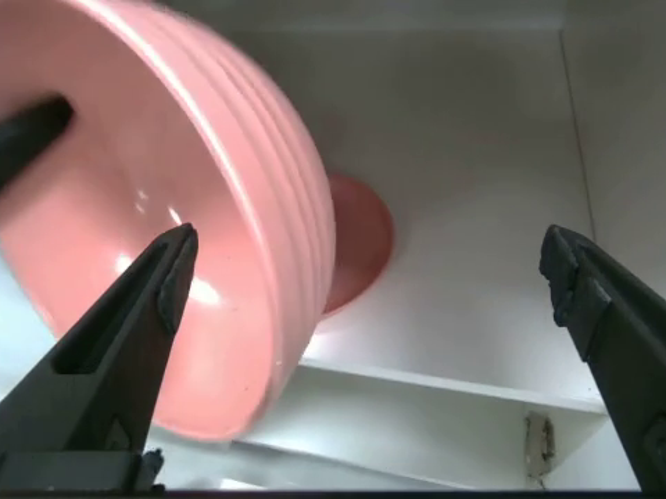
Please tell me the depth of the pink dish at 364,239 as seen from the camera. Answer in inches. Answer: From where the picture was taken, the pink dish at 364,239 is about 13.9 inches away.
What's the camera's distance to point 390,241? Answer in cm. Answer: Point 390,241 appears at a camera distance of 35.1 centimeters.
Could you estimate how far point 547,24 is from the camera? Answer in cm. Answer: The z-distance from the camera to point 547,24 is 53.2 centimeters.
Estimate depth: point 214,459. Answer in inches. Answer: In camera coordinates, point 214,459 has a depth of 26.3 inches.
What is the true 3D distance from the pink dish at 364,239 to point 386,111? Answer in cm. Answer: Straight-line distance, the pink dish at 364,239 to point 386,111: 18.6 centimeters.
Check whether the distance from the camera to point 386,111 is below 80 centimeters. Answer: Yes.
